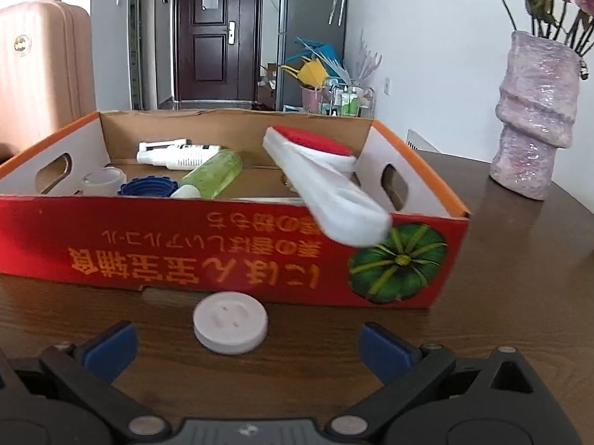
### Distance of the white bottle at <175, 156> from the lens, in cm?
approx. 36.8 centimeters

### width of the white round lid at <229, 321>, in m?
approx. 0.040 meters

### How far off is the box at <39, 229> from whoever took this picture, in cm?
approx. 18.8 centimeters

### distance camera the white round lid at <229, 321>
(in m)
approx. 0.185 meters

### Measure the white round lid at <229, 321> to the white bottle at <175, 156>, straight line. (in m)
approx. 0.240 meters

